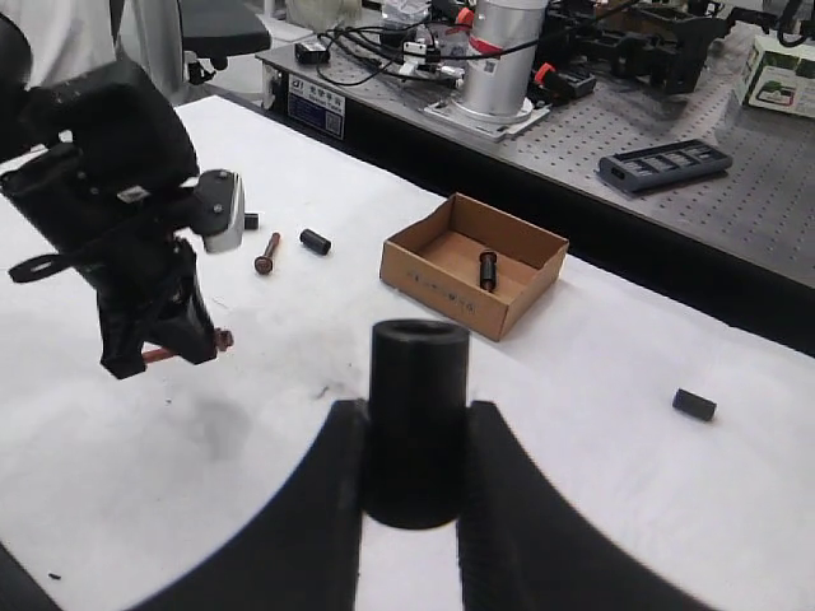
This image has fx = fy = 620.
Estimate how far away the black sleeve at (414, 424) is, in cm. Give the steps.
Actual size ≈ 1.8 cm
Edges: (368, 421), (466, 428)
Size in pixels = √((466 - 368)² + (428 - 421)²) = 98 px
Depth = focal length × actual size / size in pixels = 620 × 1.8 / 98 = 11.4 cm
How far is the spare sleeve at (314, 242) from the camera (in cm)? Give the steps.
Actual size ≈ 3.9 cm
Edges: (300, 233), (328, 251)
Size in pixels = √((328 - 300)² + (251 - 233)²) = 33 px
Depth = focal length × actual size / size in pixels = 620 × 3.9 / 33 = 73.3 cm
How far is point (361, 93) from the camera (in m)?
0.929
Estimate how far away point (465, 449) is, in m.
0.110
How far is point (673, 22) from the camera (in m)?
0.971
